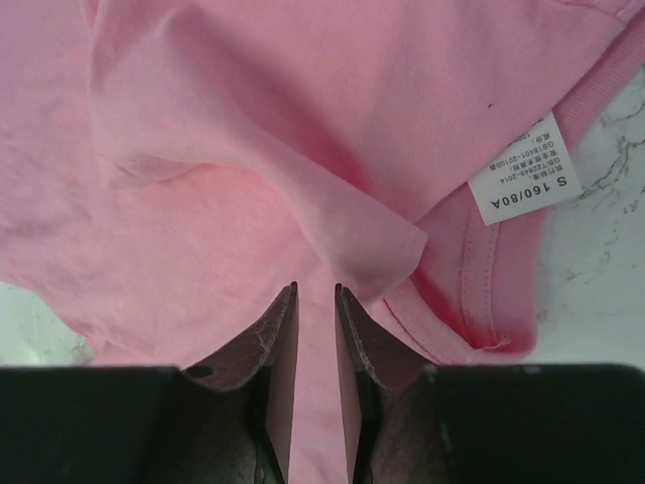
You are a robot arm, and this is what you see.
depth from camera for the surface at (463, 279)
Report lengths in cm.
15.0

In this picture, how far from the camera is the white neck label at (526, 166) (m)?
0.130

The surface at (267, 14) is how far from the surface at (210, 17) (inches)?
1.1

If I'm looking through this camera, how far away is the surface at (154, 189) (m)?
0.210

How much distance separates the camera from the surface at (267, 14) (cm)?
15.2

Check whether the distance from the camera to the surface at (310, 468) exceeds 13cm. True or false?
True

